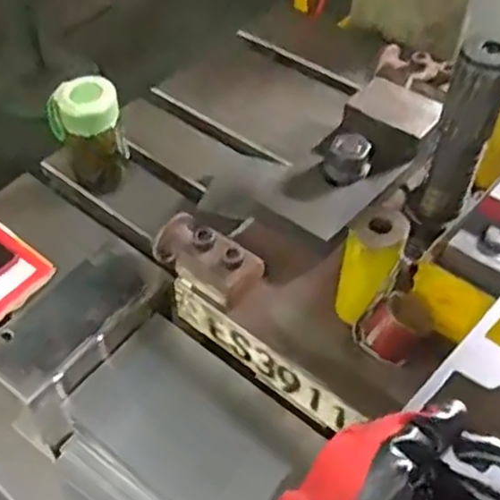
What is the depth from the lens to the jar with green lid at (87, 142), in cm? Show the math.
Edges: (76, 77), (99, 195)
Actual size across the view ≈ 14.1 cm
Size in the image = √((99 - 76)² + (195 - 77)²) = 120 px
Focal length ≈ 680 px
Distance from the camera = focal length · actual size / size in the image = 680 · 14.1 / 120 = 79.9 cm
